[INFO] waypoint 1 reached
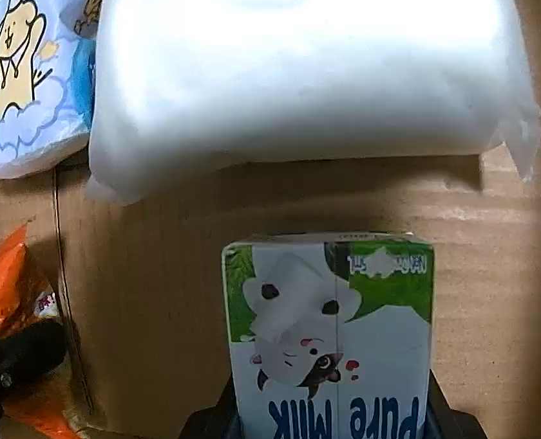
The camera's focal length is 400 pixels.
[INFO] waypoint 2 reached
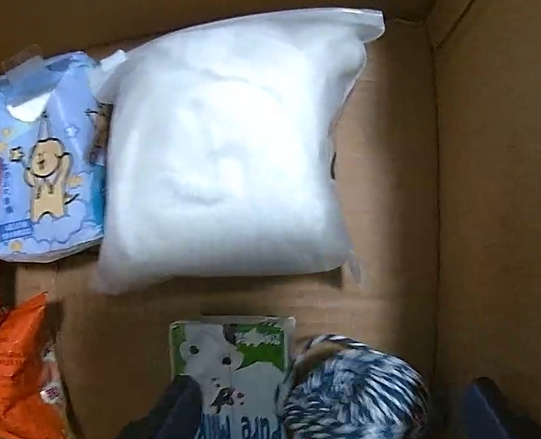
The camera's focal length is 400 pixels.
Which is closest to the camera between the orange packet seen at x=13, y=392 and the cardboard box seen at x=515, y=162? The cardboard box
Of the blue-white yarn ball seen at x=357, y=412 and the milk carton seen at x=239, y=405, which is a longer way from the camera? The milk carton
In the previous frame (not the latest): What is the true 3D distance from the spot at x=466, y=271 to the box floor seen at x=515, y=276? 16 mm
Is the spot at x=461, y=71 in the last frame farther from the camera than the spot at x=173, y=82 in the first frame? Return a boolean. True
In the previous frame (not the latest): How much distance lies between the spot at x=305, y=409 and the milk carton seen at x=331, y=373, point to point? 11 mm
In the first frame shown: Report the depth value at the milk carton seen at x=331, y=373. 83 mm
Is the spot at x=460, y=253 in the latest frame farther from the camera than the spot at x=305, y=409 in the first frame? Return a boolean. True
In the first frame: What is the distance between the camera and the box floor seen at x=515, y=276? 103 mm
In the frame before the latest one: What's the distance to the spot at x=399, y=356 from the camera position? 79 mm
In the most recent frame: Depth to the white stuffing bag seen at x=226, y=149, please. 125 mm
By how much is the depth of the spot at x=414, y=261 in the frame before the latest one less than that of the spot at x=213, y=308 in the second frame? 101 mm
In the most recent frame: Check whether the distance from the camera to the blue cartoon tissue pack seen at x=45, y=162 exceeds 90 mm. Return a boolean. True
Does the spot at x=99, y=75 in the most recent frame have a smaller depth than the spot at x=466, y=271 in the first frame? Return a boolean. False
